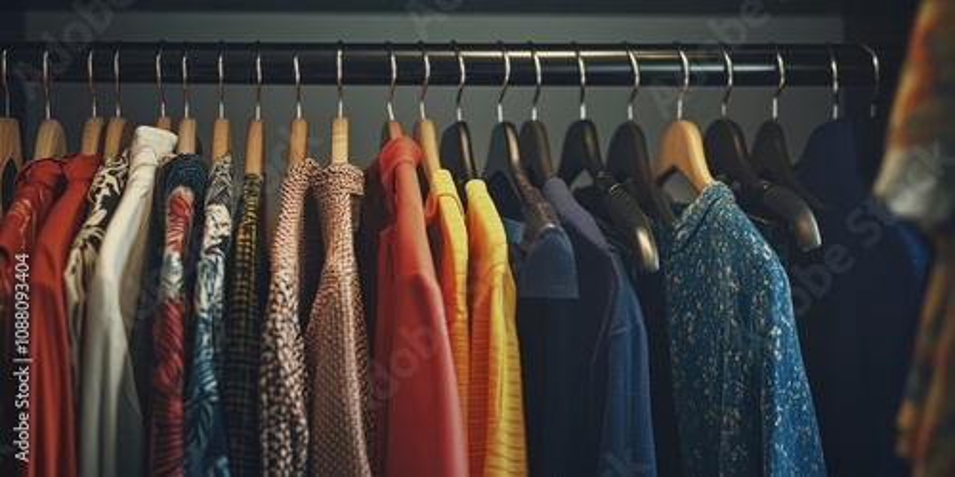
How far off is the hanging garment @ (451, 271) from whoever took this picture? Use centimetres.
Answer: 226.6 cm.
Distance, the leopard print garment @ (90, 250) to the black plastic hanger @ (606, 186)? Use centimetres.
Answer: 79.3 cm.
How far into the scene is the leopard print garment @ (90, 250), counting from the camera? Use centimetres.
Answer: 219.3 cm.
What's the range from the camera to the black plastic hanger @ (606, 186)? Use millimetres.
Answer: 2471 mm.
